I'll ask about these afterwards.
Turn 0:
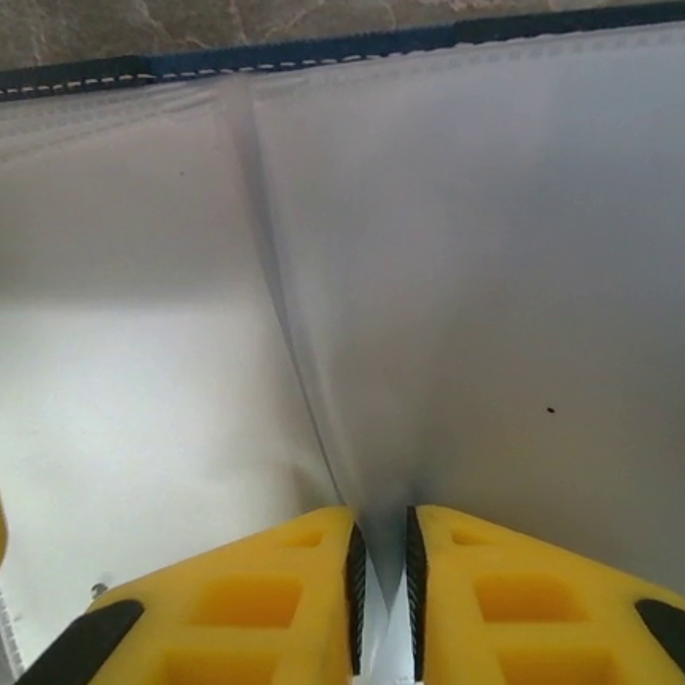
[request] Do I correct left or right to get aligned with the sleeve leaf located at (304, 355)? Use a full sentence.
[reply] To bring the tool in line with the sleeve leaf located at (304, 355), nudge it left.
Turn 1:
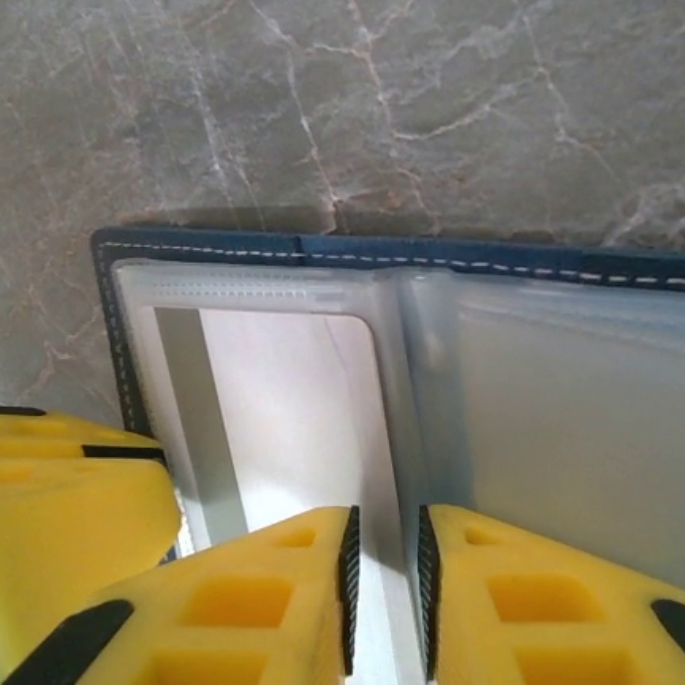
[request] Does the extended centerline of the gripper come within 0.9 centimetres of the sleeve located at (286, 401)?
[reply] No.
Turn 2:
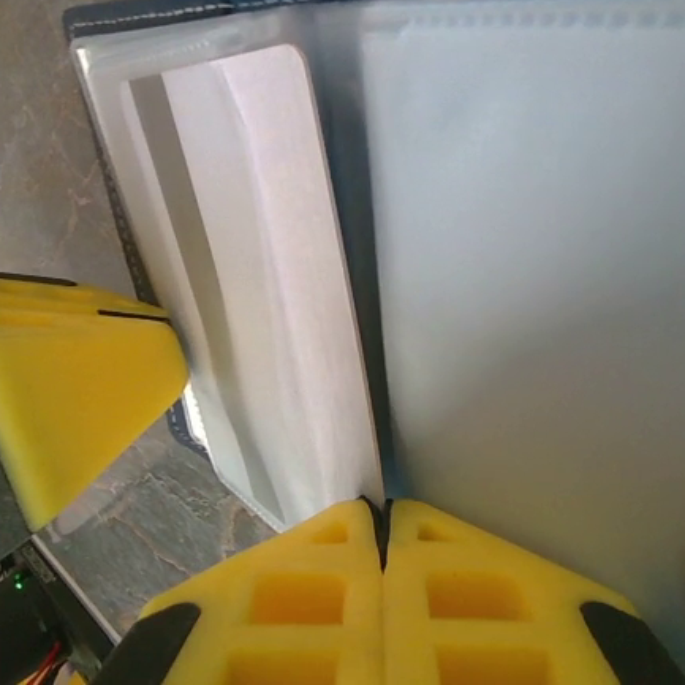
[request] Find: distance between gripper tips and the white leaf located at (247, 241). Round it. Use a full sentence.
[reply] The separation between the fingertips and the white leaf located at (247, 241) measures 5 centimetres.
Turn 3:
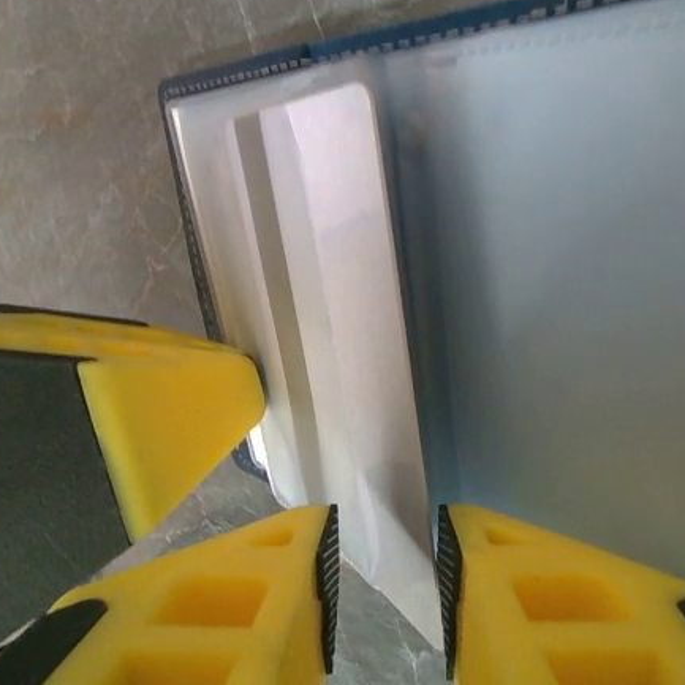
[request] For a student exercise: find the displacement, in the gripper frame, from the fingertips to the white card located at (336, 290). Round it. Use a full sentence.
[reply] In the tool frame, the white card located at (336, 290) is offset from the fingertips by 1 centimetre to the left, 3 centimetres up and 3 centimetres forward.
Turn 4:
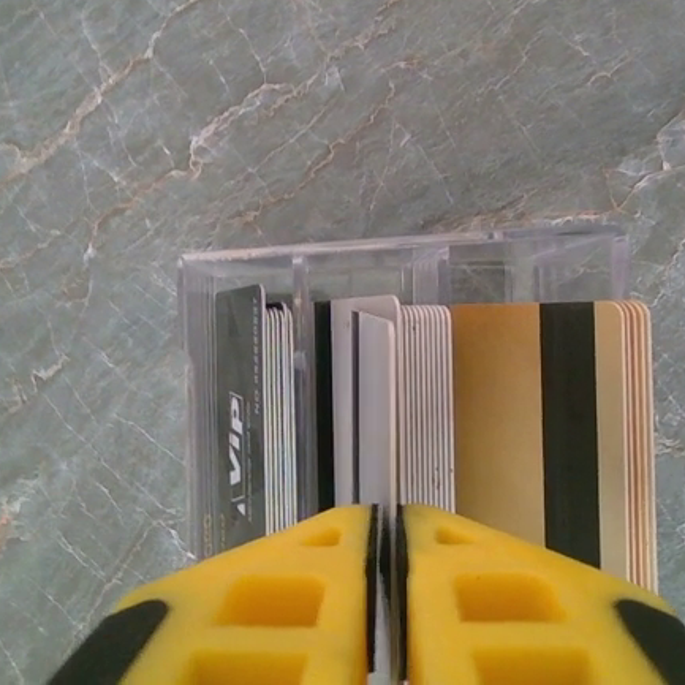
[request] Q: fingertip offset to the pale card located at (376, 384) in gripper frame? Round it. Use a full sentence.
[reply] Your fingertips get to the pale card located at (376, 384) if you move the hand 0 centimetres to the left, 1 centimetre up and 3 centimetres forward.
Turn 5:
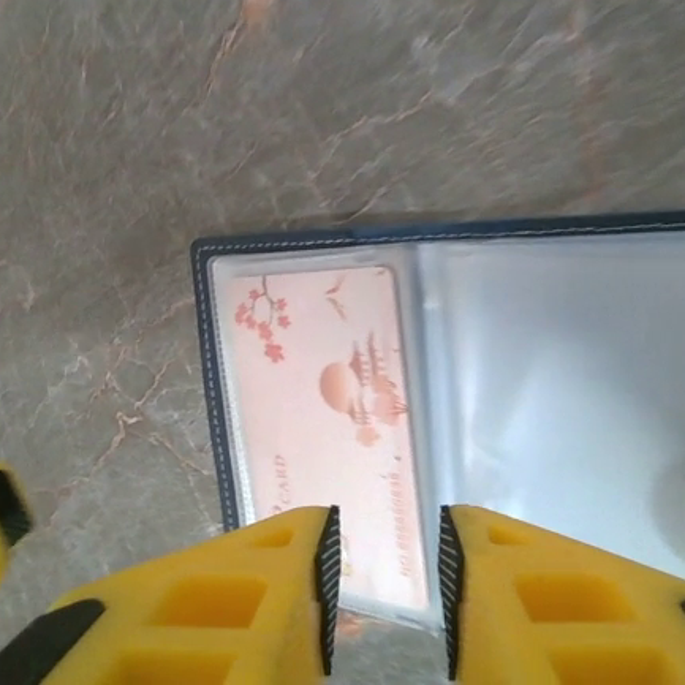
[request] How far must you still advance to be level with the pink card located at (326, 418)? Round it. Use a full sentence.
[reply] In the pointing direction, the distance still to close between the jaws and the pink card located at (326, 418) is 6 centimetres.
